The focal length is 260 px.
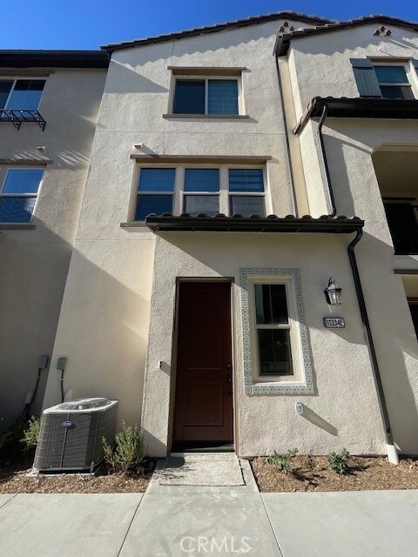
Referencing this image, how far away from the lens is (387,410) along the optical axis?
4.23m

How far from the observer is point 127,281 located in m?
5.57

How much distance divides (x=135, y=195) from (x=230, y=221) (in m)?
3.10

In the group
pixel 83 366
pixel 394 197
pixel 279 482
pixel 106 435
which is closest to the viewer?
pixel 279 482

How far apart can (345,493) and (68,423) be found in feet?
12.6

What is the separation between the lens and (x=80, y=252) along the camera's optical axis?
19.1 feet

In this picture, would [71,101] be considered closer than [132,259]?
No

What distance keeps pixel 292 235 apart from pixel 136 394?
4.31m

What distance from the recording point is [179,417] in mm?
4609

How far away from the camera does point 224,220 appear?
4.75 m

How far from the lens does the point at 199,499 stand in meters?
3.08

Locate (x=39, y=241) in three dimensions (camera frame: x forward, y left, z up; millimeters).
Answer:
(6344, 4185, 914)

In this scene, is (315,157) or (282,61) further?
(282,61)

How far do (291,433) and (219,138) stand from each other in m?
7.04

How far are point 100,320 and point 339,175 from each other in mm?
6052

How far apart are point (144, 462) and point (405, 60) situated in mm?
12113

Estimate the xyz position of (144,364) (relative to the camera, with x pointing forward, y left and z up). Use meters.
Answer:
(5.05, 1.28, -1.69)

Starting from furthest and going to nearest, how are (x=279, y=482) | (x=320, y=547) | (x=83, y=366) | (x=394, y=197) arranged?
(x=394, y=197), (x=83, y=366), (x=279, y=482), (x=320, y=547)

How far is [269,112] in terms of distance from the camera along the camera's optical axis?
289 inches

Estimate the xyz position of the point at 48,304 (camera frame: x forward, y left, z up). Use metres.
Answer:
(5.89, 3.68, -0.59)

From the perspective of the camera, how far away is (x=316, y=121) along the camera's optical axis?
629 centimetres

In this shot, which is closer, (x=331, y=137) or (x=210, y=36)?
(x=331, y=137)

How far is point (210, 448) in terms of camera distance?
4305 mm
